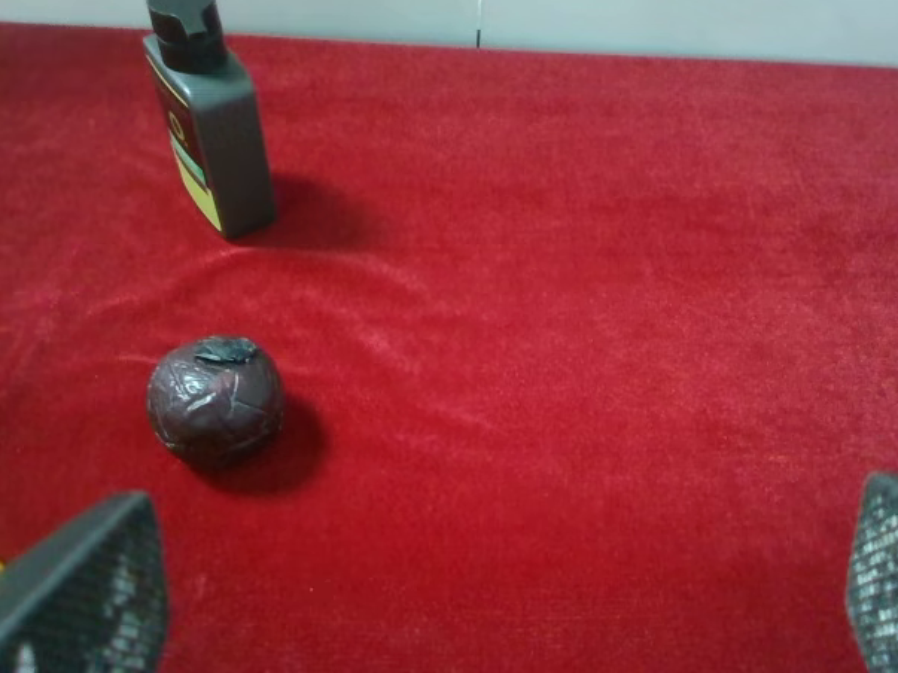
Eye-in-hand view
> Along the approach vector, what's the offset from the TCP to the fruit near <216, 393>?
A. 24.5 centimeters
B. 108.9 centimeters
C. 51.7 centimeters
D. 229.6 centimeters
A. 24.5 centimeters
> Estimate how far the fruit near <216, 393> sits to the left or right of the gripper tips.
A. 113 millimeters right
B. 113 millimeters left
B. 113 millimeters left
